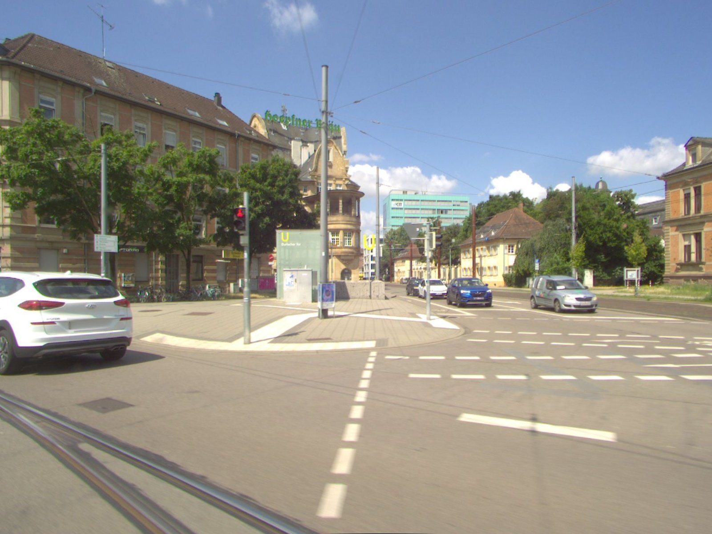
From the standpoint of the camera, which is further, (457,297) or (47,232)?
(47,232)

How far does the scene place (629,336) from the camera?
35.7 feet

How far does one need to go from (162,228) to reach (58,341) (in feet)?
89.8

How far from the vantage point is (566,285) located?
19.7 meters

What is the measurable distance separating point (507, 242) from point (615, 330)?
57.7 m

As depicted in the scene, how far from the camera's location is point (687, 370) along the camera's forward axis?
6805 mm

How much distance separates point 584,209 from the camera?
5213 centimetres

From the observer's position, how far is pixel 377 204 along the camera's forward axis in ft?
155

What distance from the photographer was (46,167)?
83.3 feet

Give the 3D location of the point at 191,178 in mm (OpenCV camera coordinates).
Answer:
(-11055, -5740, 30216)

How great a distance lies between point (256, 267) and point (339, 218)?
13.6m

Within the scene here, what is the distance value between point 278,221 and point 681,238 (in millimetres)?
37671

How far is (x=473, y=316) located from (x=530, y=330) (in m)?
5.16

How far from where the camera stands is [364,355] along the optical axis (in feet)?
30.1

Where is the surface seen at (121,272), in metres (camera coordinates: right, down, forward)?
(-18.99, 0.45, 36.54)

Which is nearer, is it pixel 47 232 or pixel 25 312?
pixel 25 312

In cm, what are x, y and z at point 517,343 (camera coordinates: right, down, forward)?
(396, 180, 1045)

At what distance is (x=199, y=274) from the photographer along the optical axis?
42.4m

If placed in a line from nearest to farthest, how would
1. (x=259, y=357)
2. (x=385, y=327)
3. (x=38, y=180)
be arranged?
1. (x=259, y=357)
2. (x=385, y=327)
3. (x=38, y=180)

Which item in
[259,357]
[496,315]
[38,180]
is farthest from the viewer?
[38,180]

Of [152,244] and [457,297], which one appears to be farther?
[152,244]

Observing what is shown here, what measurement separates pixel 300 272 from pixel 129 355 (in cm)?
1682

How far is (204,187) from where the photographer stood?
35.3 meters
